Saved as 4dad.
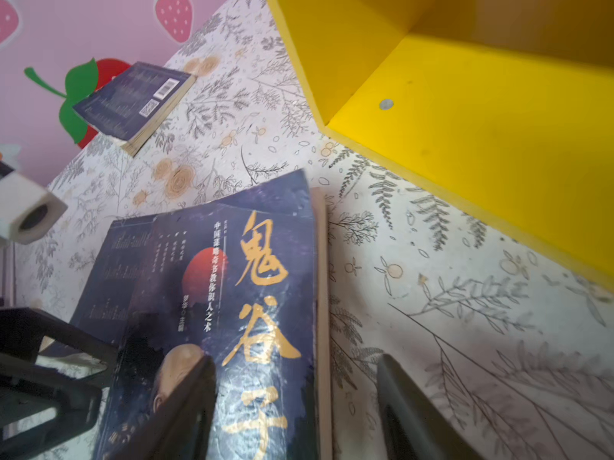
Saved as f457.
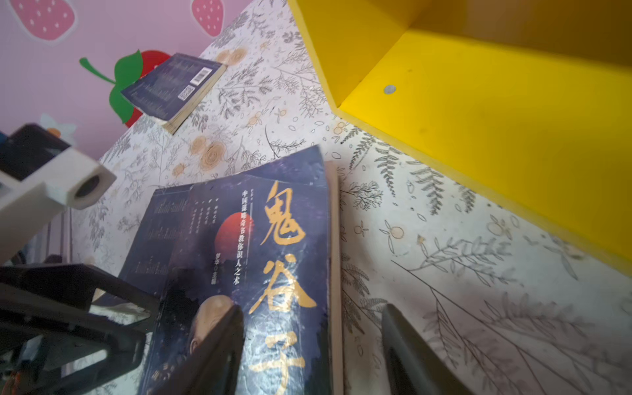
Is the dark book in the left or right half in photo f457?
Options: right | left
left
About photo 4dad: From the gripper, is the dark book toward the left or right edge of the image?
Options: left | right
left
